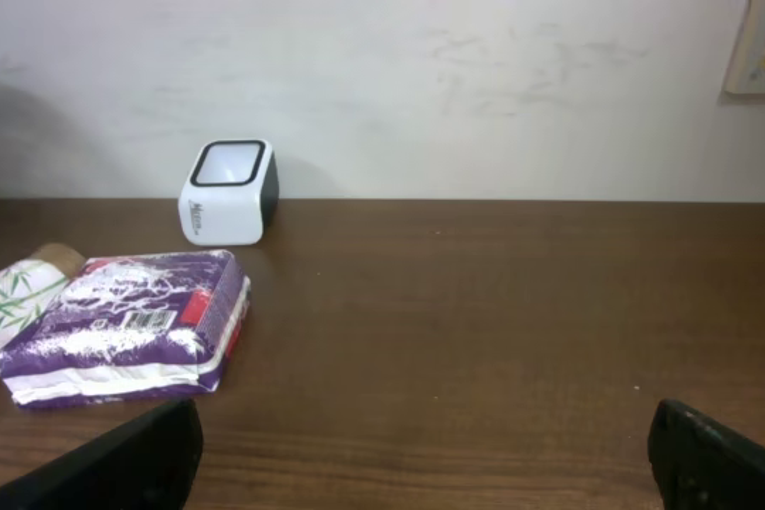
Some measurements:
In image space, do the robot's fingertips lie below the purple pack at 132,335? Yes.
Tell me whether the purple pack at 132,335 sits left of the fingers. Yes
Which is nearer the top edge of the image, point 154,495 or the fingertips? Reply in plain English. The fingertips are closer to the top edge than point 154,495.
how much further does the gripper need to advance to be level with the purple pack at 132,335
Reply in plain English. Looks like 17.7 centimeters.
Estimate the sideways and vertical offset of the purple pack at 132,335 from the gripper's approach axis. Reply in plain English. You'd move 19.2 centimeters left and 10.2 centimeters down.
